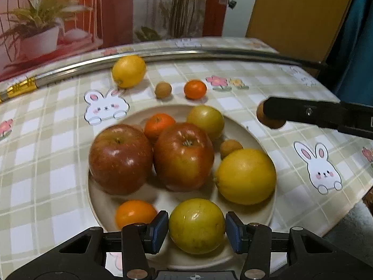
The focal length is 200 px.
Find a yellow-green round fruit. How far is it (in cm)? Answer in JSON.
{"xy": [197, 225], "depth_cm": 13.1}
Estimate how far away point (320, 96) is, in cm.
40.4
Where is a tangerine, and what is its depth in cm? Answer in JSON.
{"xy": [195, 89], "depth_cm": 29.0}
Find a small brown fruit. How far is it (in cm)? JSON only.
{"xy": [163, 90], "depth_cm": 28.6}
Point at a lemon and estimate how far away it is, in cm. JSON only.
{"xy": [129, 70], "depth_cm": 27.3}
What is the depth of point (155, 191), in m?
0.200
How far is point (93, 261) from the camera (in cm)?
6.3
